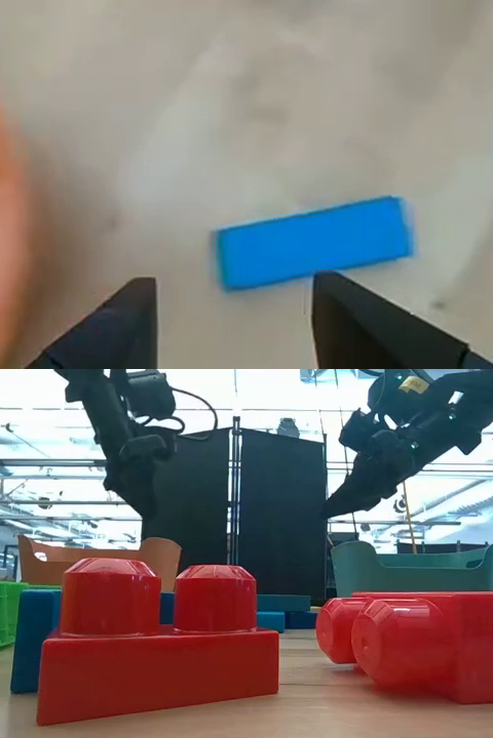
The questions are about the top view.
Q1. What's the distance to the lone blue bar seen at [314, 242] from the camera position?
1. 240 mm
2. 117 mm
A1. 1. 240 mm

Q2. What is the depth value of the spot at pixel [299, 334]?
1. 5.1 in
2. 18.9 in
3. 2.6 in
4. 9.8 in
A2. 4. 9.8 in

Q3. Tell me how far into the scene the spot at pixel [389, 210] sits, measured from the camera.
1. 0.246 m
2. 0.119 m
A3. 1. 0.246 m

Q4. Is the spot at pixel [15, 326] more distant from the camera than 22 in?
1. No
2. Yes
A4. 1. No

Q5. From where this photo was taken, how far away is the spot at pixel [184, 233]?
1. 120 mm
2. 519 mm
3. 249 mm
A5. 3. 249 mm

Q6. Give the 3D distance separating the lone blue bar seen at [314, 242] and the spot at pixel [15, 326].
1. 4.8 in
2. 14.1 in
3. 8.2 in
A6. 1. 4.8 in

